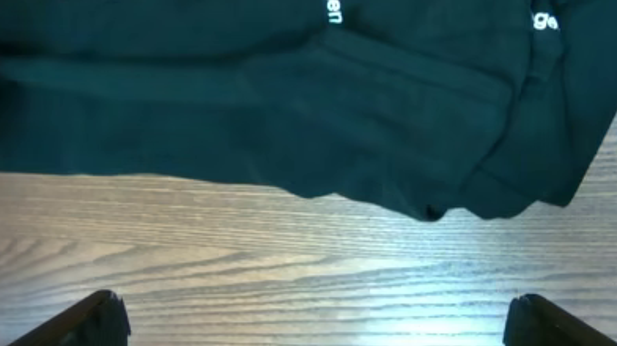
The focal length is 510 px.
1. Quick one: lateral offset from the jaws to the garment at x=405, y=80? (Unit: centimetres) Number only. Count left as positive.
-5.1
2. If the end effector travels 10 cm straight along where it's pointed, does it stop short of the garment at x=405, y=80? (Y/N)
Y
